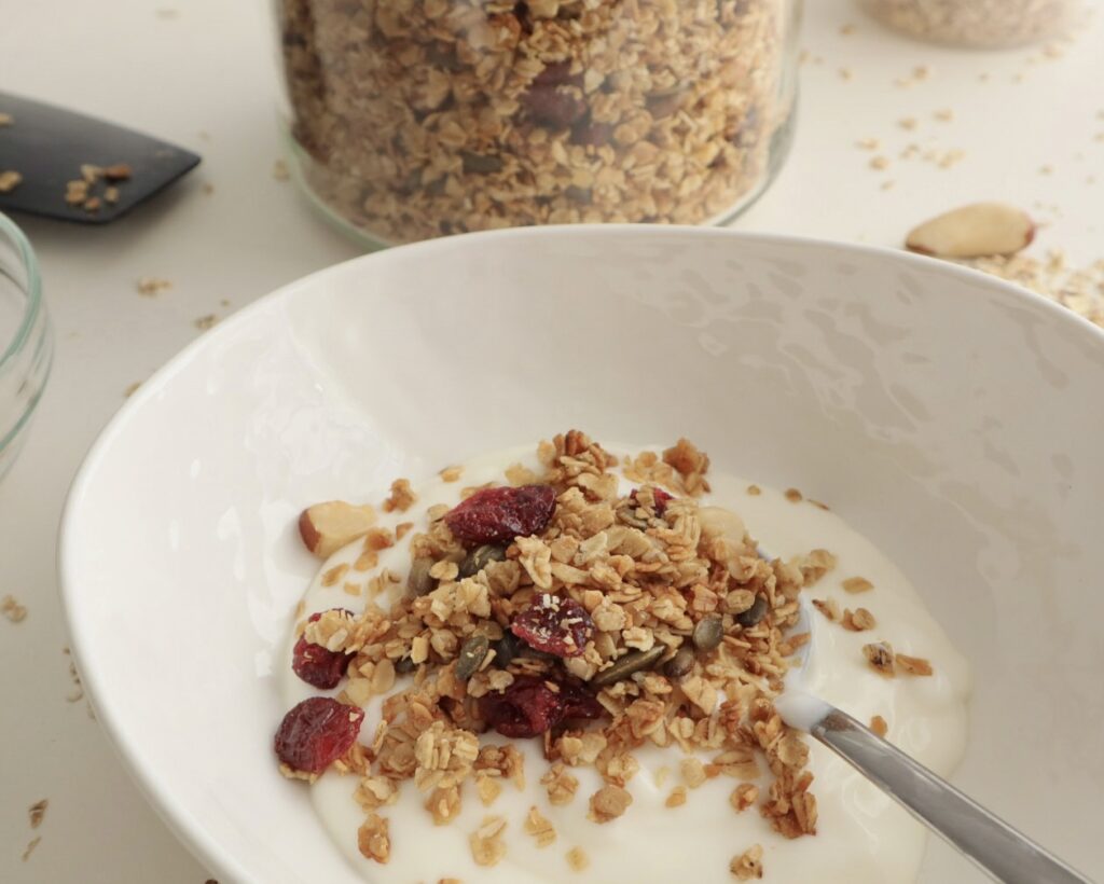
**Question:** How long would a straight line from the white yogurt at <706, 811> to the green pumpkin seed at <629, 665> be? A rough figure will do.
**Answer:** 1 inch.

**Question:** Estimate the distance from the camera to the white yogurt.
A. 11 inches
B. 20 inches
**Answer:** A

**Question:** Along the viewing direction, how far away is the spot at <823, 65>?
A. 34 inches
B. 18 inches
**Answer:** B

**Question:** Which has the lower depth value, the almond piece at <974, 232> or the dried cranberry at <537, 705>?
A. the dried cranberry
B. the almond piece
**Answer:** A

**Question:** I'm checking: the green pumpkin seed at <629, 665> further than 30 inches from the camera?
A. No
B. Yes
**Answer:** A

**Question:** Find the distance between the spot at <695, 260> and the camera.
A. 13 inches
B. 8 inches
C. 5 inches
D. 3 inches
**Answer:** A

**Question:** Camera distance of the spot at <395, 87>?
A. 14 inches
B. 7 inches
C. 10 inches
D. 20 inches
**Answer:** A

**Question:** How far does the spot at <261, 411> lie from the point of view of this shot?
A. 27 inches
B. 8 inches
C. 12 inches
D. 18 inches
**Answer:** C

